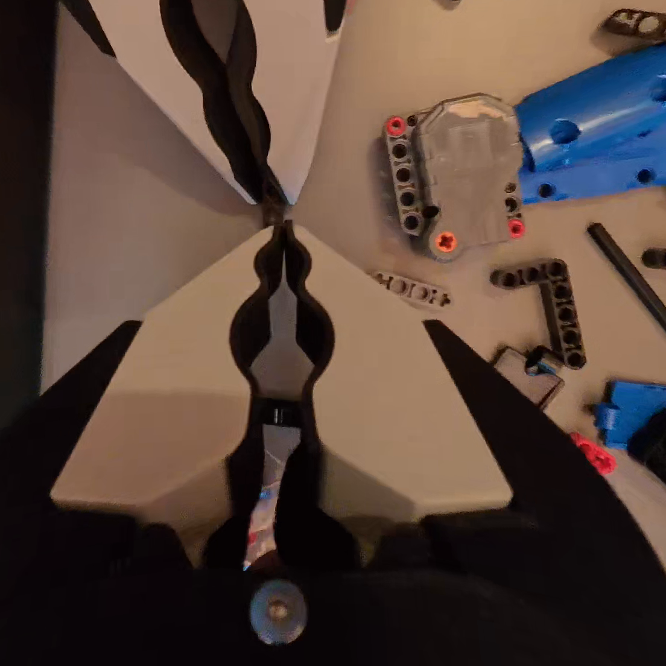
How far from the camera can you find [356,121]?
0.169m

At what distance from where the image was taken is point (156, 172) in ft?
0.557

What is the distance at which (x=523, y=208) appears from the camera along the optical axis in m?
0.177

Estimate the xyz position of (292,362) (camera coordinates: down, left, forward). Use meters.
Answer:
(0.010, 0.017, 0.185)

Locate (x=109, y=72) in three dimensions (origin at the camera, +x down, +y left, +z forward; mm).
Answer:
(-97, 84, 162)

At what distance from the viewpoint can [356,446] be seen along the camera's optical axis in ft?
0.244

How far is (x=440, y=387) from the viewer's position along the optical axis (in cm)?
8.4

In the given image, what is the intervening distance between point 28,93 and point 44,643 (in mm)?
176

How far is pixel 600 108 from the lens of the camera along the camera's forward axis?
0.156 metres

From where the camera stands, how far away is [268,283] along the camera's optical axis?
123mm

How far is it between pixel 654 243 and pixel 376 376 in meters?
0.147

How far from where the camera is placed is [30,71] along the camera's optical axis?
15.3cm

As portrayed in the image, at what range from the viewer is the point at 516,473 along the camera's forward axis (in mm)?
73

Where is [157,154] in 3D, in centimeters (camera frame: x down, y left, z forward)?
(-6.7, 6.6, 16.9)
